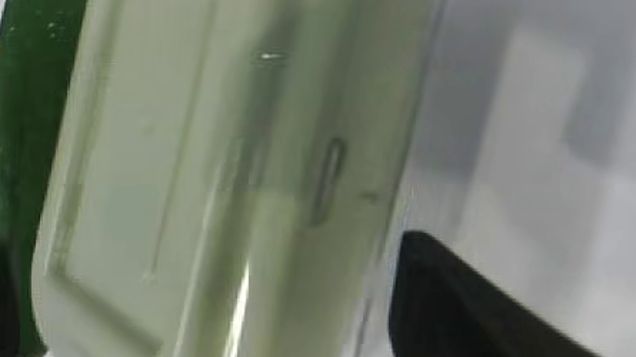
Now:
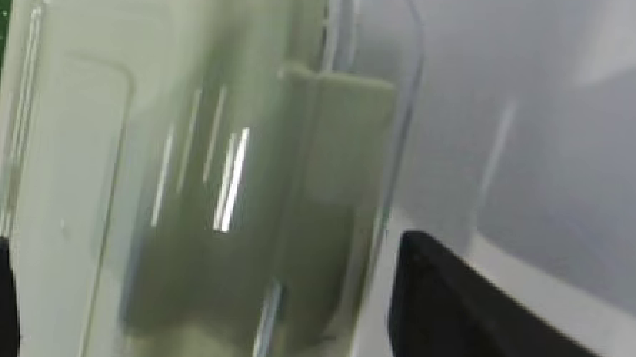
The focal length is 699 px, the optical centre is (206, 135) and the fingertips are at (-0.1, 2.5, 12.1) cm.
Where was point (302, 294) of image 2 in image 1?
[357, 150]
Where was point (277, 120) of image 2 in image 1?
[343, 4]
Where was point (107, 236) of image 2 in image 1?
[190, 124]
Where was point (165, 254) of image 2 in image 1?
[243, 126]
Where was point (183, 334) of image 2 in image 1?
[255, 194]
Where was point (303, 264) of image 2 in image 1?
[358, 125]
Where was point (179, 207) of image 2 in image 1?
[256, 87]
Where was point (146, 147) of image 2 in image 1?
[223, 45]
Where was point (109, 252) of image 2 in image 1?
[192, 136]
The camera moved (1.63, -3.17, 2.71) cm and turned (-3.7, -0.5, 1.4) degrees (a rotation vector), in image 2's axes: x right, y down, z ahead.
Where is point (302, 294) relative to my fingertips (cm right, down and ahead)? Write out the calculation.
Match in image 1: (357, 150)
Lens distortion: small
With the camera's turn undone = (357, 150) rotated by (3.7, 0.5, -1.4) degrees = (363, 101)
Shift in y = 101 − 294 = -193 px
Pixels from centre = 101 − 135 = -34 px
Depth = (focal length × move down − pixels from centre × move ahead) / shift = (699 × (-3.17) − (-34) × 2.71) / (-193) = (-2215.83 − (-92.14)) / (-193) = -2123.69 / (-193) = 11.0 cm
Right of the camera = (x − centre x) × depth / focal length = (302 − 206) × 11.0 / 699 = 1.5 cm
Down from the camera = (y − centre y) × depth / focal length = (294 − 135) × 11.0 / 699 = 2.5 cm
Offset = (right, down, depth) − fingertips = (1.5, 2.5, 11.0) − (-0.1, 2.5, 12.1) = (1.6, 0.0, -1.1) cm
Between the fingers? yes
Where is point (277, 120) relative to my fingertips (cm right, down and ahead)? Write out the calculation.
Match in image 1: (343, 4)
Lens distortion: small
With the camera's turn undone = (343, 4) rotated by (3.7, 0.5, -1.4) degrees = (348, -47)
Shift in y = -47 − 120 = -167 px
Pixels from centre = -47 − 135 = -182 px
Depth = (focal length × move down − pixels from centre × move ahead) / shift = (699 × (-3.17) − (-182) × 2.71) / (-167) = (-2215.83 − (-493.22)) / (-167) = -1722.61 / (-167) = 10.3 cm
Right of the camera = (x − centre x) × depth / focal length = (277 − 206) × 10.3 / 699 = 1.0 cm
Down from the camera = (y − centre y) × depth / focal length = (120 − 135) × 10.3 / 699 = -0.2 cm
Offset = (right, down, depth) − fingertips = (1.0, -0.2, 10.3) − (-0.1, 2.5, 12.1) = (1.1, -2.7, -1.8) cm
Between the fingers? no
